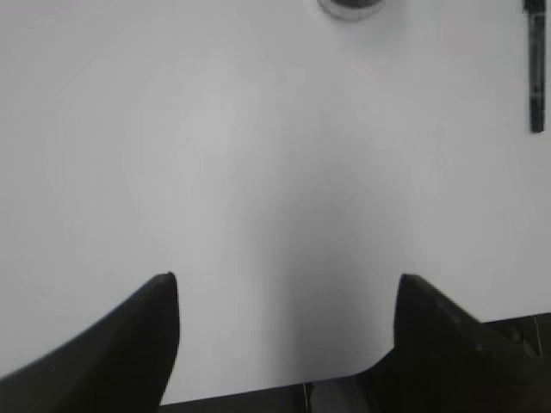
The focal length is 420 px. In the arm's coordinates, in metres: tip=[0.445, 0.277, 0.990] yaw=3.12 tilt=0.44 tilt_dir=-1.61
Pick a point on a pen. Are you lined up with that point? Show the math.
Pen: at (535, 70)
Spot straight below the gripper: (277, 254)
Gap right in the picture: about 0.201 m
Gap up in the picture: about 0.147 m
Picture right, in the arm's axes = (cos(yaw), sin(yaw)) = (cos(3.12), sin(3.12)) = (-1.000, 0.022)
Picture up, in the arm's axes = (-sin(yaw), cos(yaw)) = (-0.022, -1.000)
Move = gap right * picture right + gap up * picture up = 0.201 * (-1.000, 0.022) + 0.147 * (-0.022, -1.000) = (-0.204, -0.143) m
Target = tip + move = (0.445, 0.277) + (-0.204, -0.143) = (0.241, 0.134) m
Distance to move = sqrt((-0.204)^2 + (-0.143)^2) = 0.249 m
Lined up (within 0.02 m)? 0.249 >= 0.02, so no
